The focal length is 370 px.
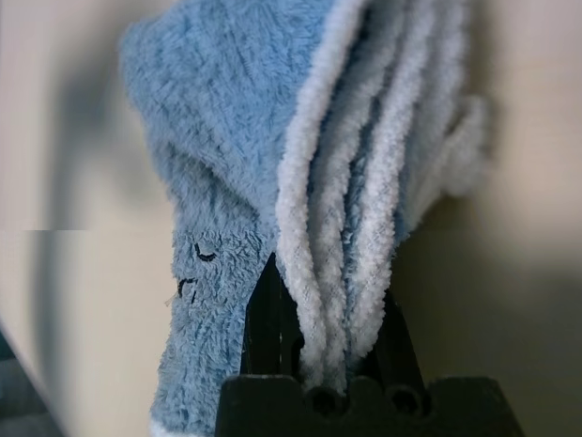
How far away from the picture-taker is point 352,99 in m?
0.086

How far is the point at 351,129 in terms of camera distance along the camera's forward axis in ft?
0.278

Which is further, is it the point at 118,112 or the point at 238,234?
the point at 118,112

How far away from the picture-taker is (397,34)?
0.281ft

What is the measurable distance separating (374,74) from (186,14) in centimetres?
7.6

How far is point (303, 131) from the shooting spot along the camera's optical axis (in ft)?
0.271

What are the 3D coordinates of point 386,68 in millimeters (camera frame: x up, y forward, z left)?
(35, 86, -22)

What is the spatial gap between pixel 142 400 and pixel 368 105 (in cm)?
20.4

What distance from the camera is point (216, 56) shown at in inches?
4.59

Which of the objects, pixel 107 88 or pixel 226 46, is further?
pixel 107 88

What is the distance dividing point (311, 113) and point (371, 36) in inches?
0.95

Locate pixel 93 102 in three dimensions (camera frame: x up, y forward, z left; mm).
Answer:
(77, 241, 131)

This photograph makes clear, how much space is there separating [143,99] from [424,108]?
96 millimetres

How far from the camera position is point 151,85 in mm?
127

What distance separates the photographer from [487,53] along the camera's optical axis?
88 millimetres

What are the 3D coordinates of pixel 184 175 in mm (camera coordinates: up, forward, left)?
(15, 129, 37)

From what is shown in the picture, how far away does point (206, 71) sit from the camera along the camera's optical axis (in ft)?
0.390

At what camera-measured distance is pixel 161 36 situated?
0.415ft

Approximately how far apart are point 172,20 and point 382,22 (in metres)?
0.078
